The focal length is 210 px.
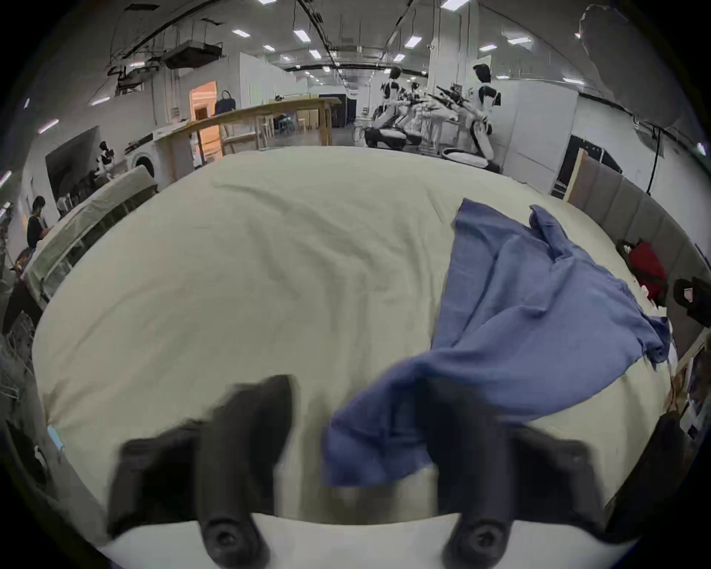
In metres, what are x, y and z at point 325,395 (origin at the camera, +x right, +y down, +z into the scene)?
(-0.019, 0.070, 0.123)

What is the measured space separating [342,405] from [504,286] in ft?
0.64

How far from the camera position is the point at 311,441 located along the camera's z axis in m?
0.10

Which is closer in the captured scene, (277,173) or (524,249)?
(524,249)

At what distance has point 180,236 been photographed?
0.835ft

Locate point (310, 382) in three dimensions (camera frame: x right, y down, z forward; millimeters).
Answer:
(-30, 64, 128)

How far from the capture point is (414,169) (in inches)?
21.35

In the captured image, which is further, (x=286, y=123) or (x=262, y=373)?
(x=286, y=123)

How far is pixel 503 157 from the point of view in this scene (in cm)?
228.9

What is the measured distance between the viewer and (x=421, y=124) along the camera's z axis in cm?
353.3

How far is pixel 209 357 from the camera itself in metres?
0.13

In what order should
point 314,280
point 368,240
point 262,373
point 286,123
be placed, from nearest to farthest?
1. point 262,373
2. point 314,280
3. point 368,240
4. point 286,123

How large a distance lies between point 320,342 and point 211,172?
777mm

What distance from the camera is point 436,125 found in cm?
285.6

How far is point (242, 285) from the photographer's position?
0.19 metres

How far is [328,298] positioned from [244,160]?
0.78 meters

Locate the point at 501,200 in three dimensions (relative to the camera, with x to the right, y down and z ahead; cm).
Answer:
(38.3, -22.3, 44.2)

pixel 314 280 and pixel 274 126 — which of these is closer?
pixel 314 280

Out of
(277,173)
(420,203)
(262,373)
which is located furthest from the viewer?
(277,173)

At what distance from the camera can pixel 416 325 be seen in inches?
6.50

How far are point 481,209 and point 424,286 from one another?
251mm

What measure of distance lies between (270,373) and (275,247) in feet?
0.49

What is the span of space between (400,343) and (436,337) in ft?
0.10
